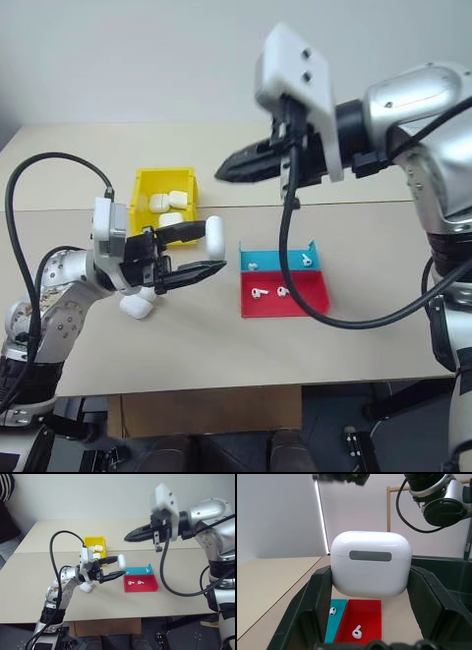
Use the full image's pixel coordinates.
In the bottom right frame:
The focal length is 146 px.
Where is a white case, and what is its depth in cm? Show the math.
Location: (370, 564)
Endpoints: (330, 562), (410, 566)
Apparent size = √((410 - 330)² + (566 - 562)²) = 80 px
Real size ≈ 4.9 cm
Distance = focal length · real size / apparent size = 146 · 4.9 / 80 = 8.9 cm
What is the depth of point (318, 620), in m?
0.06
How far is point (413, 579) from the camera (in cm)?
9.1
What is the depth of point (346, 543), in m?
0.09
